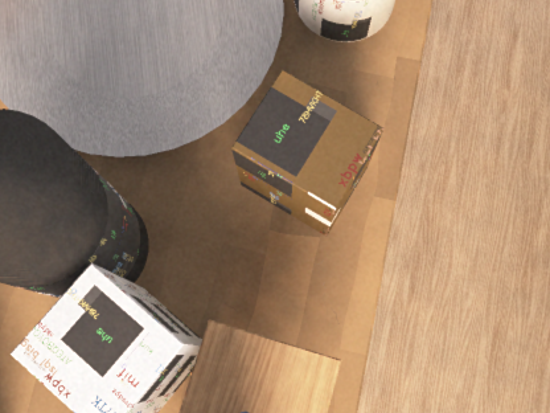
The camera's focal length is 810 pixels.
The box seen at (304, 151) and the plate seen at (130, 13) differ in depth, and the closer of them is the box.
The spot at pixel (319, 119) appears at a camera distance of 54.7 centimeters.
Measured from the camera, the spot at pixel (317, 151) is 54.3 centimeters away.
The spot at pixel (68, 366) is at a depth of 46.8 centimeters.
From the lens, the spot at pixel (507, 126) is about 132.5 centimeters away.
The distance from the camera to the spot at pixel (218, 327) is 54.8 centimeters.
The estimated depth of the spot at pixel (144, 19) from the camera is 69.0 centimeters.
